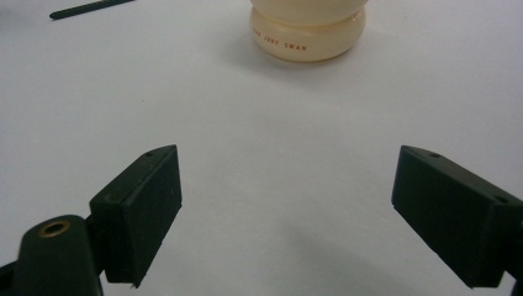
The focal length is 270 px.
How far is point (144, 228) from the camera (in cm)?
7.1
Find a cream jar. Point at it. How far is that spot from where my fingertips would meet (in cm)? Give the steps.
Where the fingertips would meet: pixel (282, 163), depth ≈ 11.2 cm
Cream jar: pixel (306, 30), depth ≈ 20.5 cm
Ahead = object depth - fingertip depth = 20.5 - 11.2 = 9.3 cm
Right of the fingertips ≈ 2.6 cm
Down from the fingertips ≈ -9.7 cm
Straight-line distance = √(ahead² + right² + down²) = √(9.3² + 2.6² + (-9.7)²) = 13.7 cm
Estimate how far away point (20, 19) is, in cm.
32.4
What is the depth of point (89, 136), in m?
0.20
